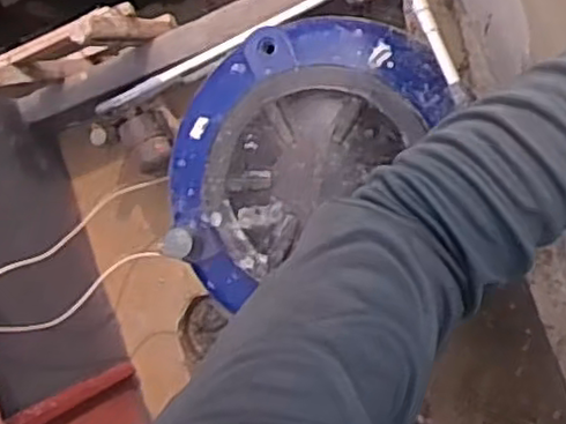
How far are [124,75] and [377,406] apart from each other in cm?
200.6

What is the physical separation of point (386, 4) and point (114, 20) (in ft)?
2.510

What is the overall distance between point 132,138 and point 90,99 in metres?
0.211

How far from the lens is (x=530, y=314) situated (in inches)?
84.99

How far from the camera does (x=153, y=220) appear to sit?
2405mm

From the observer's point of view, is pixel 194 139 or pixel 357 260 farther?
pixel 194 139

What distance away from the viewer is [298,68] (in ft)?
4.740

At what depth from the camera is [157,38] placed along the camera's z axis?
2196mm

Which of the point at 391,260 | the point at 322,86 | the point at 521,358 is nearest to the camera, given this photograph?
the point at 391,260

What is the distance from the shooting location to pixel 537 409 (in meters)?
2.144

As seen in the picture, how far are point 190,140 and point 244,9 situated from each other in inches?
29.03

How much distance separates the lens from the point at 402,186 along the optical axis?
38.5cm

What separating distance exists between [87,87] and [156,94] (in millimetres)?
239

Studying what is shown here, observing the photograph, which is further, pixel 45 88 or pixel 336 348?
pixel 45 88

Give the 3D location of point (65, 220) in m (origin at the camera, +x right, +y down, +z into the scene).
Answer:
(-0.621, 0.022, 2.259)

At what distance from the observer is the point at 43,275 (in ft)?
6.065

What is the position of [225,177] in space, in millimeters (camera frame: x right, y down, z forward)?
(-105, -64, 1446)

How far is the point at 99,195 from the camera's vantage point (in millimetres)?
2324

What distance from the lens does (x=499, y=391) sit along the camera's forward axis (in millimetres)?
2187

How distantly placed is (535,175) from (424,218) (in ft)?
0.184

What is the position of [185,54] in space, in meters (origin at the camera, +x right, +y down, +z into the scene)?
(-0.273, -0.440, 2.188)

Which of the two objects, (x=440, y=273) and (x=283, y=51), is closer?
(x=440, y=273)

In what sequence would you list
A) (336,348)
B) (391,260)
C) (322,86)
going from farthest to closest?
1. (322,86)
2. (391,260)
3. (336,348)
